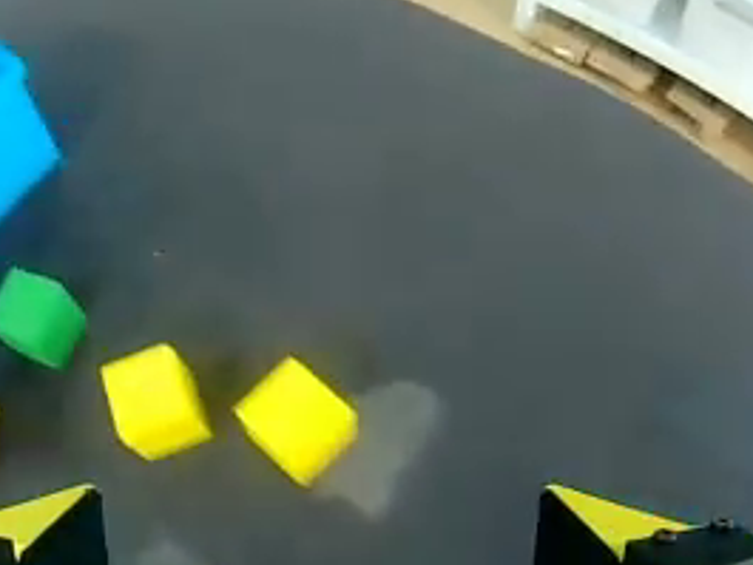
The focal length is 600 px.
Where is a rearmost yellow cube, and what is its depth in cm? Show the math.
Position in the image: (299, 418)
Opposite edges: (259, 381), (336, 458)
Size in the image = √((336 - 259)² + (458 - 381)²) = 109 px
True size ≈ 3.8 cm
Depth = focal length · true size / size in the image = 600 · 3.8 / 109 = 20.9 cm
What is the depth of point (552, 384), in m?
0.236
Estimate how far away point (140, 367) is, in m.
0.216
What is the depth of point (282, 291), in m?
0.264
